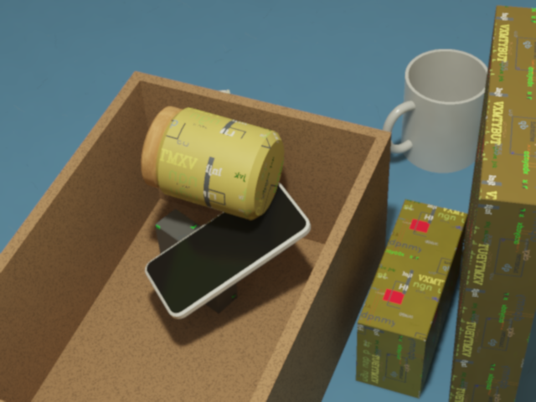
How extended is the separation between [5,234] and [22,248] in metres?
0.24

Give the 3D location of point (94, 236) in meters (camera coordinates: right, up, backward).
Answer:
(-0.166, -0.034, -1.029)

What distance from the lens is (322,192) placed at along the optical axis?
41.36 inches

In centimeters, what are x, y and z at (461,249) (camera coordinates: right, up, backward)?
(18.4, -4.7, -103.0)

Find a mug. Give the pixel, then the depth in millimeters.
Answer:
(440, 123), 1120 millimeters

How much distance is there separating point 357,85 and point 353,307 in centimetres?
35.8

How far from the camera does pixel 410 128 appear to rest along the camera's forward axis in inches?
45.36

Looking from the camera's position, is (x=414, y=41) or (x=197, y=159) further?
(x=414, y=41)

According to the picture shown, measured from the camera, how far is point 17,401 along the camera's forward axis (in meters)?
0.96

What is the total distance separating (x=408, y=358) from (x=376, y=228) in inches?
5.46

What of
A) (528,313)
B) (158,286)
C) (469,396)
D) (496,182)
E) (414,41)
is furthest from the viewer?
(414,41)

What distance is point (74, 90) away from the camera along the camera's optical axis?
1.29 meters

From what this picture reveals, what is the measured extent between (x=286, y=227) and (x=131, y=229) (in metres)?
0.20

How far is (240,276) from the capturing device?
3.186ft

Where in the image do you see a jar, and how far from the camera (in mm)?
[213,161], 941 mm

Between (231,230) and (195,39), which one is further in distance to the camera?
(195,39)

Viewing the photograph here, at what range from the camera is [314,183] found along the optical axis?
104.6 centimetres

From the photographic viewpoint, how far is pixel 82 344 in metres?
1.03

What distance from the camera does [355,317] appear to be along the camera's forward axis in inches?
40.72
